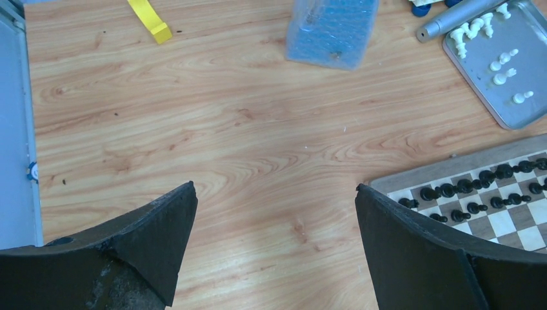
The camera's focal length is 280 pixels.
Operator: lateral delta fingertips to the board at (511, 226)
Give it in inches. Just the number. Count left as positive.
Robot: -12.3
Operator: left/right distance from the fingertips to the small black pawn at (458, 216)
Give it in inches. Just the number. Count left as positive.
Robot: -9.3
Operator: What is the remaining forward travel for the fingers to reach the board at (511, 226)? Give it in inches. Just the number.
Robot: 3.2
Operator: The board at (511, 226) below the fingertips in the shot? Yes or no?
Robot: yes
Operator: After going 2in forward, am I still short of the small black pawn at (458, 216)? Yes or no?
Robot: yes
